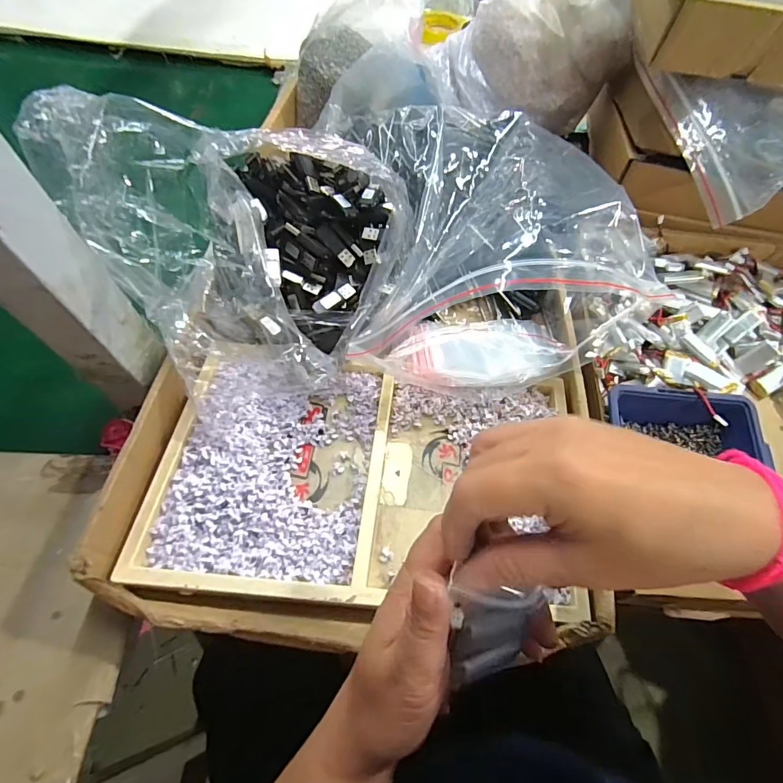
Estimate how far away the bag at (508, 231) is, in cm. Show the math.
Opposite edges: (383, 297), (669, 295)
Physical size ≈ 29.3 cm
Size in the image = √((669 − 383)² + (297 − 295)²) = 286 px
Focal length ≈ 430 px
Depth = focal length × physical size / size in the image = 430 × 29.3 / 286 = 44.1 cm
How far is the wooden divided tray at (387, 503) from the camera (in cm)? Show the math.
Opposite edges: (147, 487), (452, 484)
Physical size ≈ 24.6 cm
Size in the image = √((452 − 147)² + (487 − 484)²) = 305 px
Depth = focal length × physical size / size in the image = 430 × 24.6 / 305 = 34.7 cm
